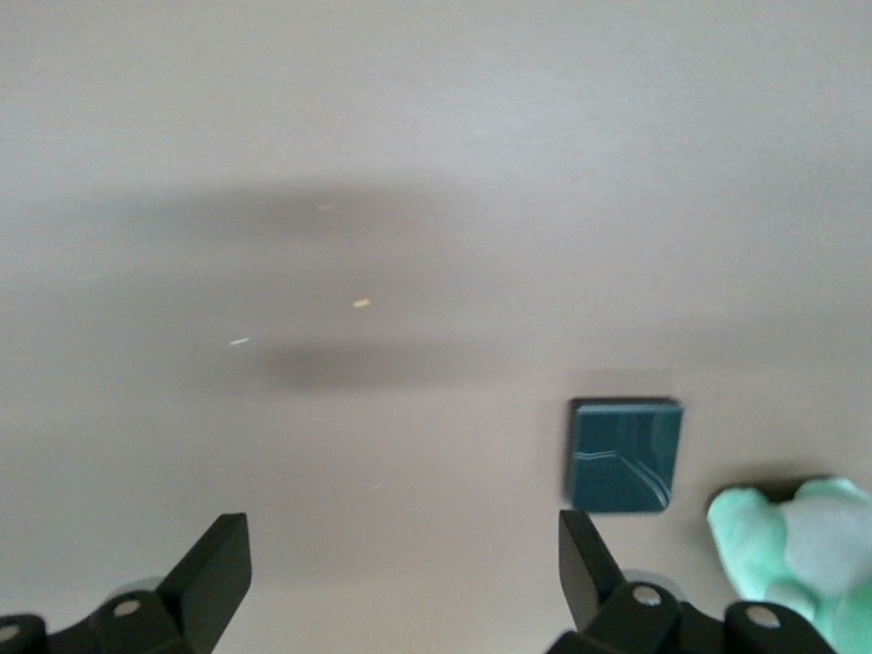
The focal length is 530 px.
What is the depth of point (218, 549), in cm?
12.9
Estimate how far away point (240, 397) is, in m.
0.347
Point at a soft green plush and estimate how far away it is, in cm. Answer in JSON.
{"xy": [796, 538], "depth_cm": 31.7}
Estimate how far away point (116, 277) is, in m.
0.322
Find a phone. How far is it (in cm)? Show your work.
Location: (624, 457)
Endpoints: (565, 451), (675, 459)
Apparent size = sqrt((675 - 565)^2 + (459 - 451)^2) = 110 px
True size ≈ 7.5 cm
Depth = focal length * true size / apparent size = 530 * 7.5 / 110 = 36.1 cm
